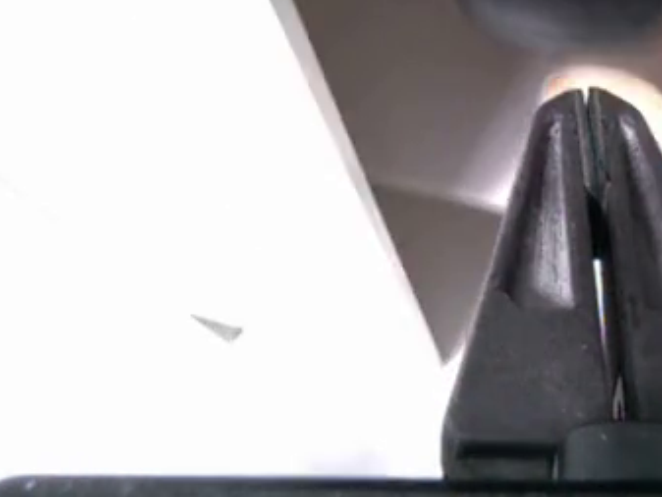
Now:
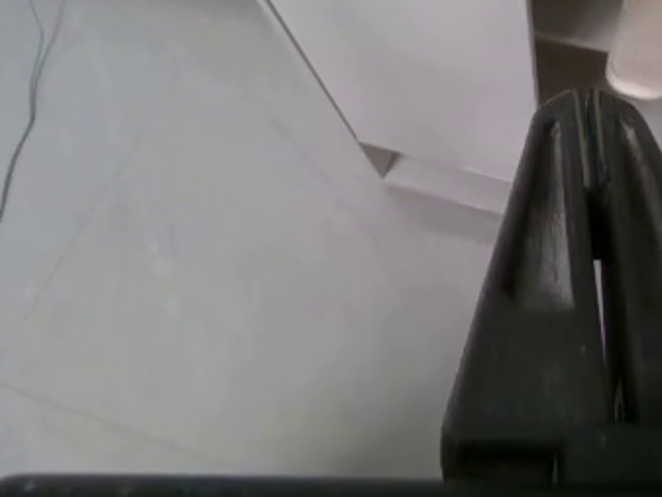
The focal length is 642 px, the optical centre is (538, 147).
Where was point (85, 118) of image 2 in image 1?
out of view
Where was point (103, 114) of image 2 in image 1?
out of view
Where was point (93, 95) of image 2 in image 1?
out of view
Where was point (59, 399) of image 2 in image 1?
out of view
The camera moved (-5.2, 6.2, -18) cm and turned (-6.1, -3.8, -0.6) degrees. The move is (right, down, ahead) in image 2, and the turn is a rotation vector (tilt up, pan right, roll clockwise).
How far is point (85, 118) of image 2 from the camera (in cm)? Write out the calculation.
Match in image 1: out of view, so can't triangulate
Depth: about 105.5 cm
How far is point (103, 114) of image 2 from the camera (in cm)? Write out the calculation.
Match in image 1: out of view, so can't triangulate
Depth: about 105.2 cm
